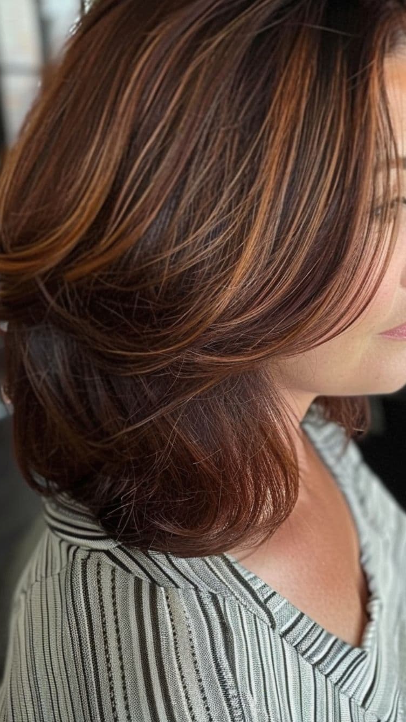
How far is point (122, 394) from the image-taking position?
652 millimetres

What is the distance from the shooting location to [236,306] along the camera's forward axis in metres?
0.58

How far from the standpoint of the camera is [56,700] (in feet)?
1.96

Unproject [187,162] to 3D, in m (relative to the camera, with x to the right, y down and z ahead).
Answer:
(-0.01, -0.13, 0.57)

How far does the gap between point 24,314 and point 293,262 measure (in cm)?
23

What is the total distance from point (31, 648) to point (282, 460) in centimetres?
22

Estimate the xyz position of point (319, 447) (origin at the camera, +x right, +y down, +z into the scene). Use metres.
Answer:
(0.12, 0.09, 0.91)

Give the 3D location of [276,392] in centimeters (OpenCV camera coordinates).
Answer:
(6, 2, 66)

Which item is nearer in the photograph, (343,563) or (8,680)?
(8,680)

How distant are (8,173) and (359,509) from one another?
487mm

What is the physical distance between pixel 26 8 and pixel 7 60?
272mm

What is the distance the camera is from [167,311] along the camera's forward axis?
1.96 ft

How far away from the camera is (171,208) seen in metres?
0.57

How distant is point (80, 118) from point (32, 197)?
2.8 inches

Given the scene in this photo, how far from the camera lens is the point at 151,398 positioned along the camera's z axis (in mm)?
634

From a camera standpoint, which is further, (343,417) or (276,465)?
(343,417)

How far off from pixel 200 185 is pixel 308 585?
348 millimetres

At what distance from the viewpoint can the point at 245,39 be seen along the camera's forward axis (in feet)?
1.86

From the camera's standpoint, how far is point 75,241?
1.98 ft

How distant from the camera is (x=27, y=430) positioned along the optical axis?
740 millimetres
